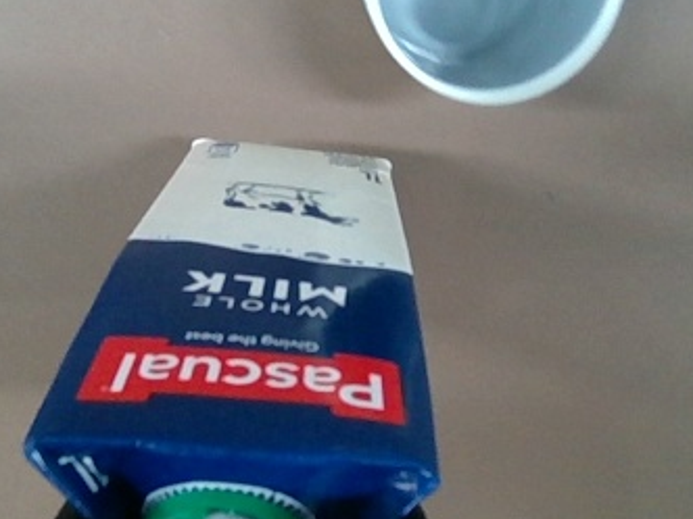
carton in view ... Yes
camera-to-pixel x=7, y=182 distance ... 366 mm
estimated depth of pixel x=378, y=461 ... 131 mm
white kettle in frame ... No
